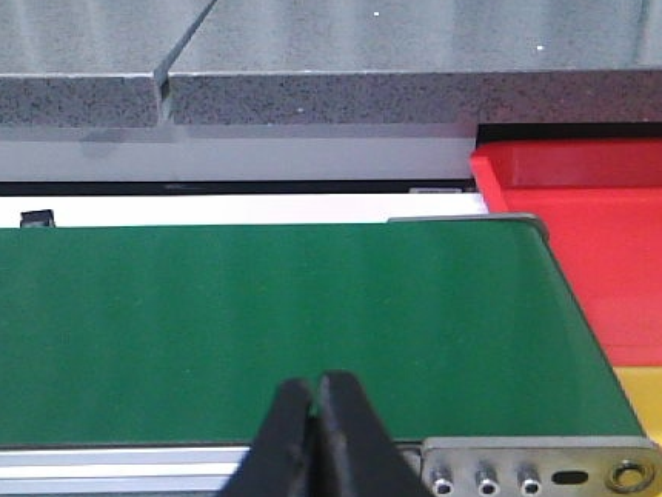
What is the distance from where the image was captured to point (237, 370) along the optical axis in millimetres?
288

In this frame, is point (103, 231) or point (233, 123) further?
point (233, 123)

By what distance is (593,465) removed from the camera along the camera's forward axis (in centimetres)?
25.4

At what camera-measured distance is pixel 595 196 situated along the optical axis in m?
0.55

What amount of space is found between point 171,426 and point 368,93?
12.56 inches

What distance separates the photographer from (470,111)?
0.53 m

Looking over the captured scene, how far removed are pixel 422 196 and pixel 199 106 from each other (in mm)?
175

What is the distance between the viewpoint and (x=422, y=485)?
0.08 m

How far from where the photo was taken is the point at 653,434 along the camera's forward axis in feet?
1.14

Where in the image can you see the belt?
[180, 331]

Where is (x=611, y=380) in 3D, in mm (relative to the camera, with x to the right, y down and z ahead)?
(102, 48, 281)

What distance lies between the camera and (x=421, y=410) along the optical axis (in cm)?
26.8

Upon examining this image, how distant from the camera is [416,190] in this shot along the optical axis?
573 millimetres

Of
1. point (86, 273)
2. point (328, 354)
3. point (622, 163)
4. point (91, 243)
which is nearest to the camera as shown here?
point (328, 354)

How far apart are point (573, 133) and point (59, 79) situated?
36.4 centimetres

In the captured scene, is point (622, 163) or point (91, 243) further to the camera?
point (622, 163)

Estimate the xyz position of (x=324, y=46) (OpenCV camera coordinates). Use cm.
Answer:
(-0.5, -15.3, 57.1)

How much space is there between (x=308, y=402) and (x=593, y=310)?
0.36 metres
